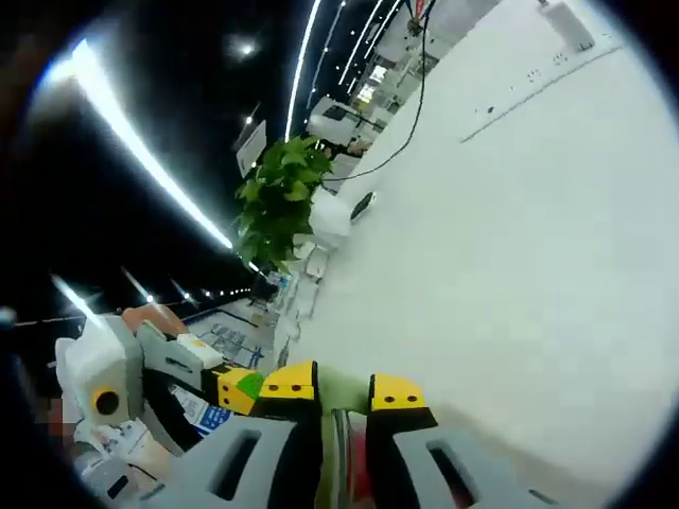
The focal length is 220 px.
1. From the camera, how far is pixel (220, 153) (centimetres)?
Maybe 281 cm.
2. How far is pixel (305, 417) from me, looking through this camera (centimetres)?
Its depth is about 6 cm.
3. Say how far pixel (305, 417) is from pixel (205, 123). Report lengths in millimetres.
About 3432 mm.
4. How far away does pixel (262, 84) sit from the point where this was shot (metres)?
Maybe 2.61 m.
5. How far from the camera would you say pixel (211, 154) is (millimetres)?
Depth: 2634 mm.
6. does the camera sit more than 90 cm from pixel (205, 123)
Yes
